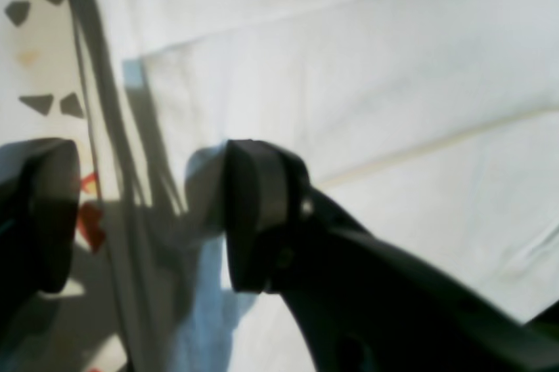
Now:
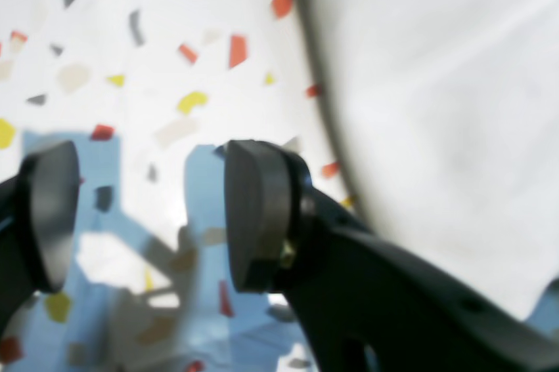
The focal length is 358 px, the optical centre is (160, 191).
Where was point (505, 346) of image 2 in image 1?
on the gripper
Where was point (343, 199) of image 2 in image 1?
[544, 75]
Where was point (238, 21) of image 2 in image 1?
out of view
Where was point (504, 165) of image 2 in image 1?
out of view
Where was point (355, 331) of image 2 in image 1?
on the gripper
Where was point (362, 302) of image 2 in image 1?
on the gripper
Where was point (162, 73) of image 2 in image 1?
out of view
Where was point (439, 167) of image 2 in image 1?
out of view
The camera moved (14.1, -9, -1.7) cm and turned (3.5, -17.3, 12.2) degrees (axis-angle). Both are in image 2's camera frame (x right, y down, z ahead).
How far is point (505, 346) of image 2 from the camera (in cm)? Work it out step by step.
In image 1: it moves with the camera, so can't triangulate
Depth ≈ 4.5 cm
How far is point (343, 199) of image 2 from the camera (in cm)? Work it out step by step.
In image 1: (544, 75)
Lens distortion: too large to triangulate
Depth ≈ 12.5 cm
